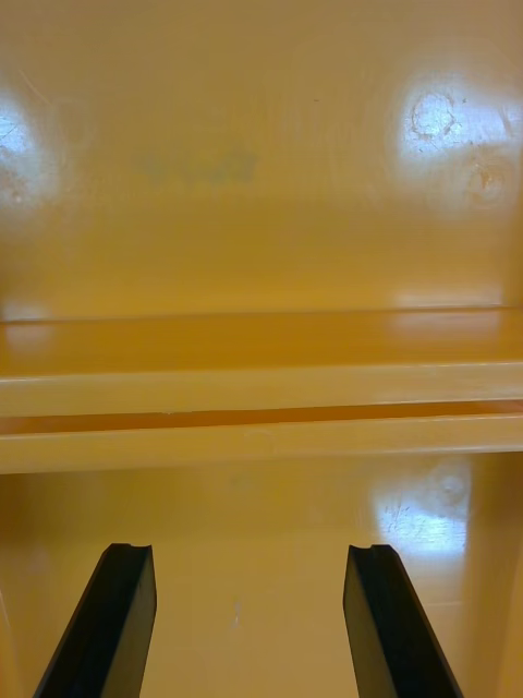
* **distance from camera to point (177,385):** 14.5 centimeters
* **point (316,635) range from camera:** 26.2 centimeters
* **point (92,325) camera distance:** 19.7 centimeters
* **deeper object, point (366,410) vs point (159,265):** point (159,265)
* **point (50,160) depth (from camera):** 18.2 centimeters
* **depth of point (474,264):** 20.0 centimeters
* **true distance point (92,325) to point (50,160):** 7.2 centimeters
